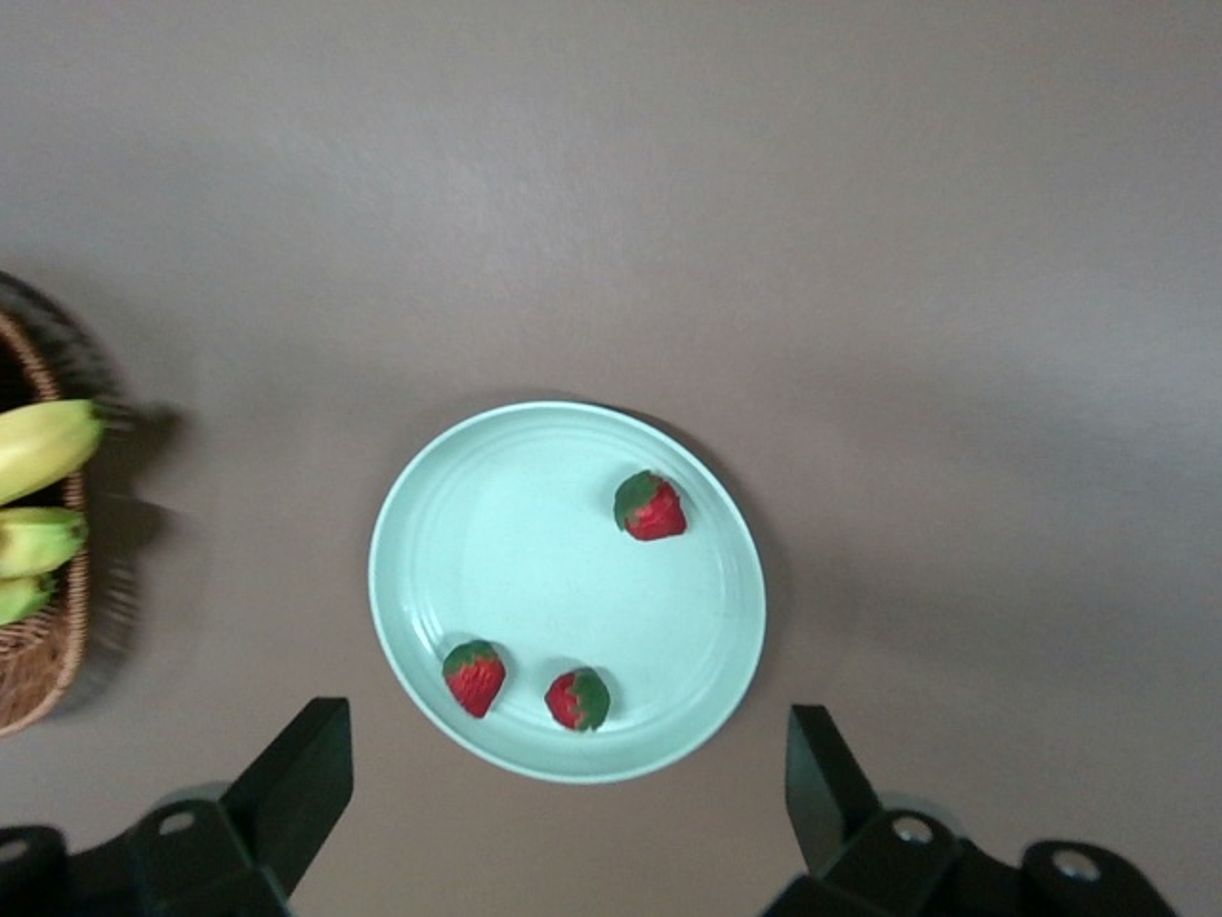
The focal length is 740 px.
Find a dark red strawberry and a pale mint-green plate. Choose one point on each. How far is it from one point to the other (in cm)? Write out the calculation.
Dark red strawberry: pixel (579, 698), depth ≈ 37.4 cm
Pale mint-green plate: pixel (503, 549), depth ≈ 38.6 cm
Gap across the image ≈ 8.4 cm
Depth gap = 38.6 - 37.4 = 1.2 cm
Distance = √(gap across the image² + depth gap²) = √(8.4² + 1.2²) = 8.5 cm
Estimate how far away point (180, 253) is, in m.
0.380
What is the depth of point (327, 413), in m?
0.388
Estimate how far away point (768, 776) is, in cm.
39.3
